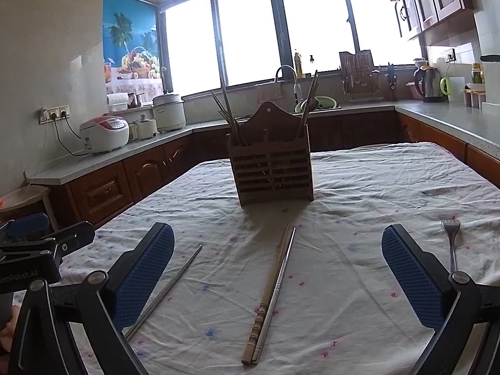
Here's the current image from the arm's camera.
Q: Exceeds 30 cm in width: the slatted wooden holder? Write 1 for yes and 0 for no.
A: 0
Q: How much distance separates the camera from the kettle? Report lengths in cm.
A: About 136.9 cm.
